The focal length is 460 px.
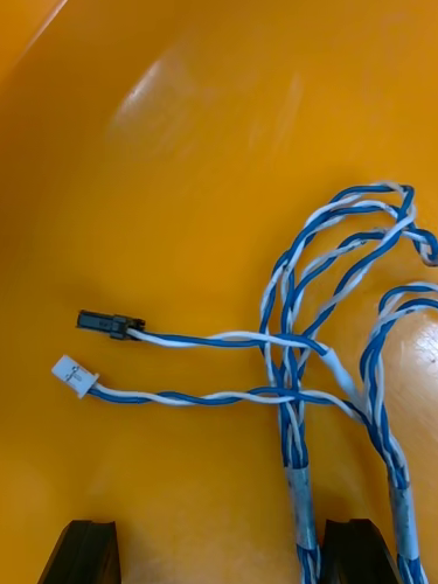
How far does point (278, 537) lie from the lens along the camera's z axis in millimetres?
103

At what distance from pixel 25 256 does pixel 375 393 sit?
7.8 centimetres

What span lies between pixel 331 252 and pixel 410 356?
0.029 m

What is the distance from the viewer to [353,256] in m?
0.095

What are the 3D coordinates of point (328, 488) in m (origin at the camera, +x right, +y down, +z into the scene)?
(0.025, 0.044, 0.101)

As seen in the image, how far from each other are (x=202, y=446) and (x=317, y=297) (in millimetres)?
41

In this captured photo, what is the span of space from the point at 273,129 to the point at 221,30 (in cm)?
2.1

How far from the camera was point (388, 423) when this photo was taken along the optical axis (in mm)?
99

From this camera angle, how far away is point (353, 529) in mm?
94

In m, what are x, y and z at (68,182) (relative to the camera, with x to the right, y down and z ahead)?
(-0.030, -0.022, 0.094)

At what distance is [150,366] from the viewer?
9.8cm

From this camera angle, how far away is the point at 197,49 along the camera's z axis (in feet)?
0.301

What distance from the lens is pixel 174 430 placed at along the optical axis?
100 mm

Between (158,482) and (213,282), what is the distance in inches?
1.83

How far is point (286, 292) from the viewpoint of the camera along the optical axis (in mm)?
96

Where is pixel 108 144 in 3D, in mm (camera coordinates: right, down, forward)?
(-22, -30, 93)

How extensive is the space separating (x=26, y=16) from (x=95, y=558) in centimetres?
10.3

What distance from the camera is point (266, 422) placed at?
10.0cm
